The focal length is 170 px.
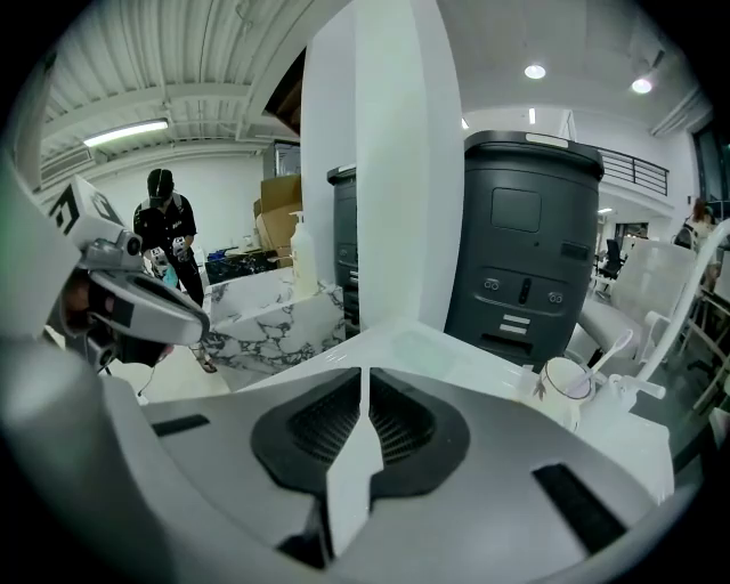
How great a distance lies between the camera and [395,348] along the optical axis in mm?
344

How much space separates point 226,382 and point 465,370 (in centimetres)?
61.4

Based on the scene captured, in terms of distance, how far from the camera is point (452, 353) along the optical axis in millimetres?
304

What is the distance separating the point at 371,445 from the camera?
17.5 cm

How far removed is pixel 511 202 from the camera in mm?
398

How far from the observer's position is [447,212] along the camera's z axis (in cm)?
37.9

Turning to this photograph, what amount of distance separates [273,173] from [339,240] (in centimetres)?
140.6

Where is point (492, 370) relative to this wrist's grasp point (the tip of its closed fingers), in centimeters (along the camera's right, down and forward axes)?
(23.9, 9.9, 14.6)

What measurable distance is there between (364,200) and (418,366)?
1.337 ft

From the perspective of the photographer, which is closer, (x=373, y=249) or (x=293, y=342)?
(x=373, y=249)

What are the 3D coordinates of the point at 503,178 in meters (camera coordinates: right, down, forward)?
(0.426, -0.331, 0.388)

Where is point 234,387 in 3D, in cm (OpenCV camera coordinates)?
(-39.4, 30.6, 40.4)

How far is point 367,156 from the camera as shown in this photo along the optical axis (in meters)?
0.369

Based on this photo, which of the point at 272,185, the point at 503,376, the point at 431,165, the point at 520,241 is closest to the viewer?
the point at 503,376

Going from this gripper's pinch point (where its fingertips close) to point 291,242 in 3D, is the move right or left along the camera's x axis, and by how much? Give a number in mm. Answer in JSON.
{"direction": "left", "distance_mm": 260}

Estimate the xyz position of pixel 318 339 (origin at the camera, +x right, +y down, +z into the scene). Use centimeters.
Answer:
(-16.6, 19.2, 59.9)

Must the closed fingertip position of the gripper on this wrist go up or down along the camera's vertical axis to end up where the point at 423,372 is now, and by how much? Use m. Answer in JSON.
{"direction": "down", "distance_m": 0.104}

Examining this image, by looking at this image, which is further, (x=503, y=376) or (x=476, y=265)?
(x=476, y=265)

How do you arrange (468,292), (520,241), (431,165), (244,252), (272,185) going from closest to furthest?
(431,165) < (520,241) < (468,292) < (272,185) < (244,252)

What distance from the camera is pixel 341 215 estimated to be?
3.179ft

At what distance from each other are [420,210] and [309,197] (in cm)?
100.7

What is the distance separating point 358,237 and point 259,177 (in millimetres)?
3860

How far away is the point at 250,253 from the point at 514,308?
1506mm

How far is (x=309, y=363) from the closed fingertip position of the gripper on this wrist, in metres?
0.224

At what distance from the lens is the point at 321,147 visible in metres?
0.999

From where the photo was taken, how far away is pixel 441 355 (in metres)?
0.305
